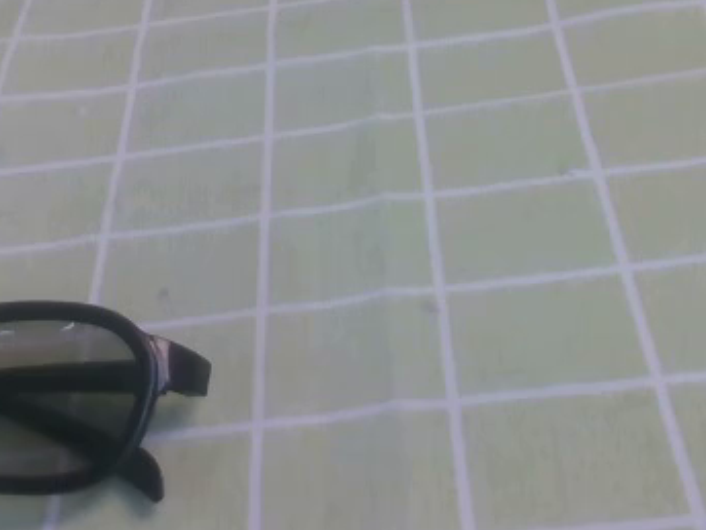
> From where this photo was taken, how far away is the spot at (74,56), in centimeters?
46.2 centimeters
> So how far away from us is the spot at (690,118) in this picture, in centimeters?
38.0 centimeters
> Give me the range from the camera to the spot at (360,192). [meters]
0.377 meters
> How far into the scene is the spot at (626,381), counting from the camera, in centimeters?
30.7 centimeters
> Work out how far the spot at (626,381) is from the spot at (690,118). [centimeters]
10.9 centimeters
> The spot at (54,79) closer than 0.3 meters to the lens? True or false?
false
